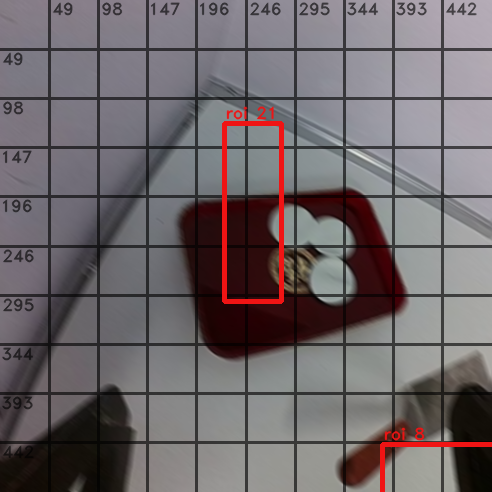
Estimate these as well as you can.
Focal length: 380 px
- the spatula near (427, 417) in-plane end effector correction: Right: 0.153 m / down: 0.279 m
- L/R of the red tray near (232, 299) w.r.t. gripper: Left
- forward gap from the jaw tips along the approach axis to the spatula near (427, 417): 0.179 m
